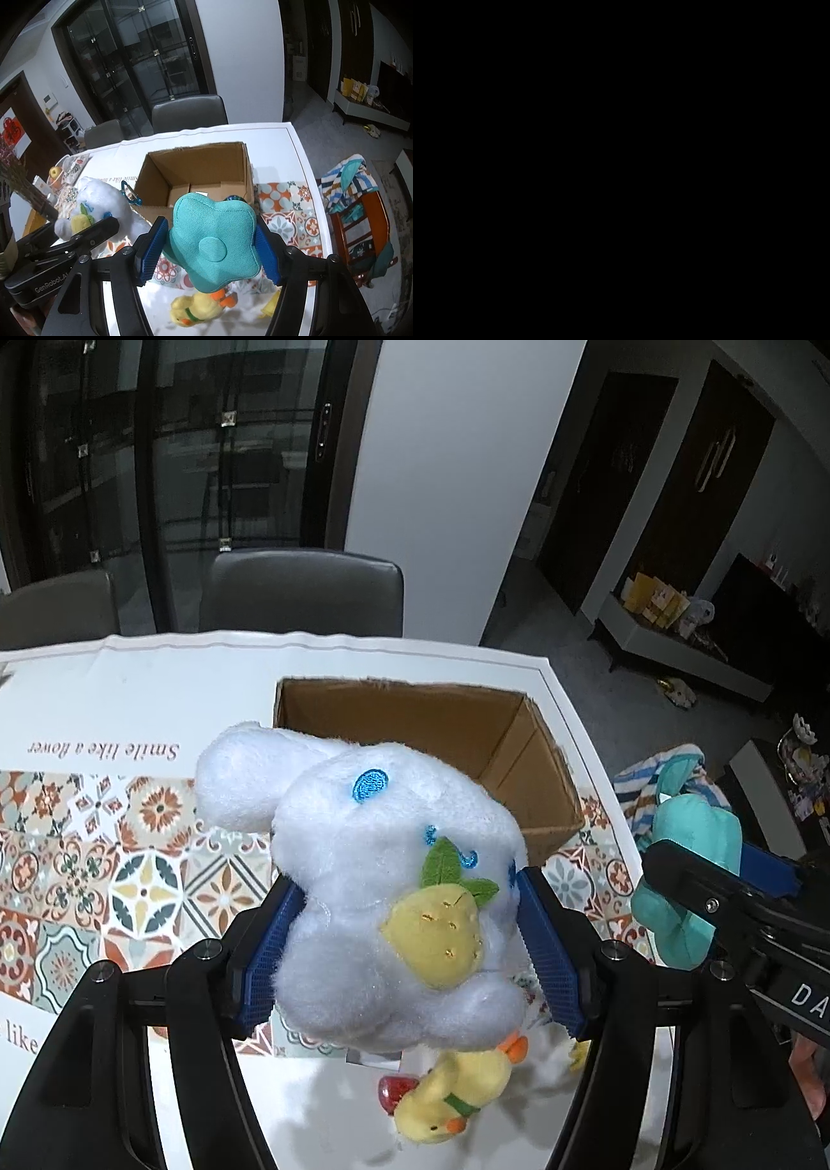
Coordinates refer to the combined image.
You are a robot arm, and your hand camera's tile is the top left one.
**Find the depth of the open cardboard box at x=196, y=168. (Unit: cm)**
41.6 centimetres

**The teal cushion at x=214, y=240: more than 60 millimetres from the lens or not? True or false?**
True

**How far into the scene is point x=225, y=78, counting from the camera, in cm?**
112.8 centimetres

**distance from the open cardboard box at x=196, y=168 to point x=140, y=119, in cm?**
177.3 centimetres

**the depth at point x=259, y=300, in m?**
0.245 metres

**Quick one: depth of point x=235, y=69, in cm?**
105.3 centimetres

